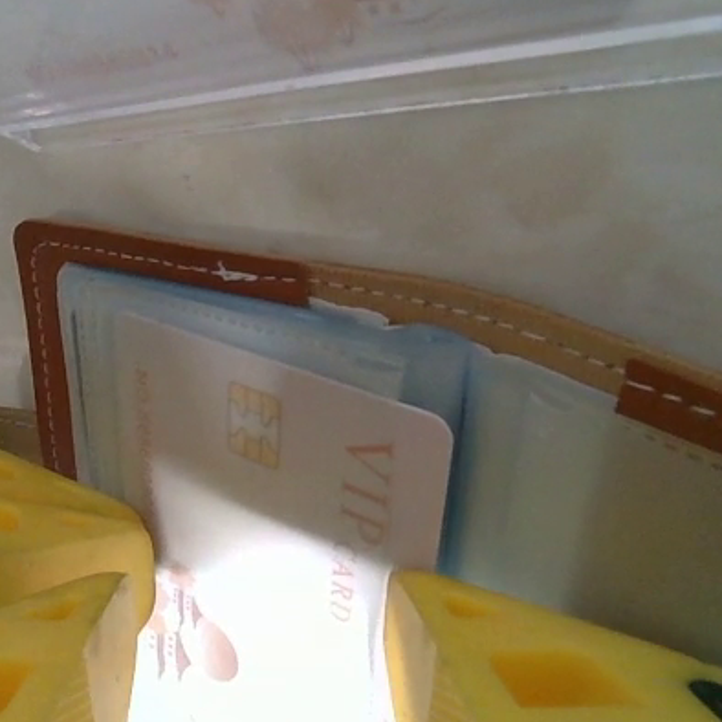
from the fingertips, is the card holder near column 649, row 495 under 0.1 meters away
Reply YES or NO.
YES
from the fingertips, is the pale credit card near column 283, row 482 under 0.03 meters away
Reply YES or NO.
YES
